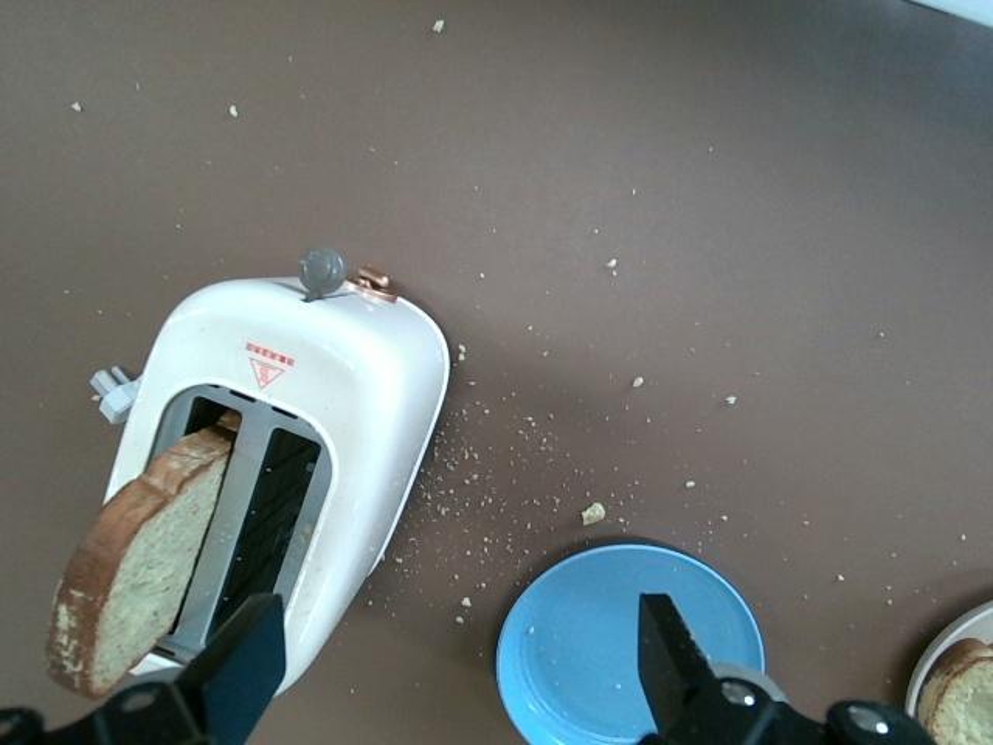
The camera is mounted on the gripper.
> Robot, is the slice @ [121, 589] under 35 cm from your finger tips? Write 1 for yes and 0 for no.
1
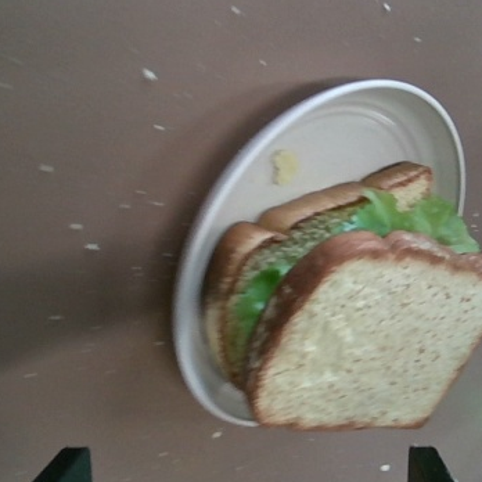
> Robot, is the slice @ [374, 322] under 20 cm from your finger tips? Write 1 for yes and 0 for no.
1
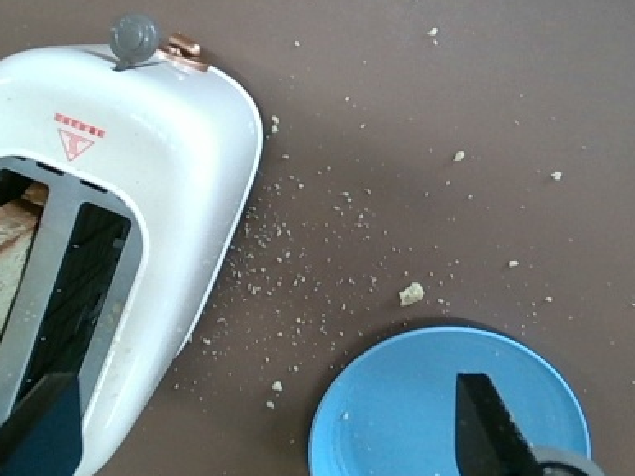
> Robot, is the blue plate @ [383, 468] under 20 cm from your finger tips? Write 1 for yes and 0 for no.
0
